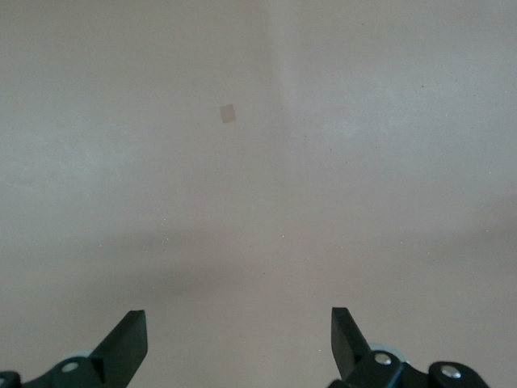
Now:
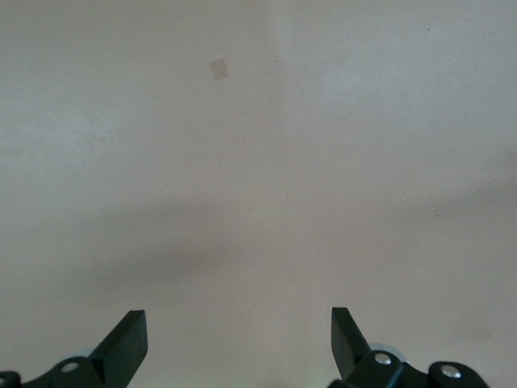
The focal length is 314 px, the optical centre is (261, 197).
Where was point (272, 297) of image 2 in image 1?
[268, 335]
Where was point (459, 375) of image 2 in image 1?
on the gripper
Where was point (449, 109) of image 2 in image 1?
[443, 159]
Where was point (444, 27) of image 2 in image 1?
[437, 85]
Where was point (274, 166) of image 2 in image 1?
[275, 206]
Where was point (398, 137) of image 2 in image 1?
[395, 183]
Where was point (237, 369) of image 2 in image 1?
out of view
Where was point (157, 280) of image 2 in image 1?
[155, 313]
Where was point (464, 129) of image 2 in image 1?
[457, 178]
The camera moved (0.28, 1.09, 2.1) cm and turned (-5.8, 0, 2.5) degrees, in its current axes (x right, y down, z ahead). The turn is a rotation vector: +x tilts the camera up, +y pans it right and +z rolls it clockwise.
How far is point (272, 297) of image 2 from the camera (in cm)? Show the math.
Match in image 1: (268, 335)
Lens distortion: small
With the camera's turn undone = (268, 335) rotated by (5.8, 0, -2.5) degrees = (273, 298)
Disparity in x = 273 - 272 = 1 px, too small to triangulate
Depth by eye: about 60.0 cm
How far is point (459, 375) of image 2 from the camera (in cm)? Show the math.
Match in image 1: it moves with the camera, so can't triangulate
Depth by eye: about 9.2 cm
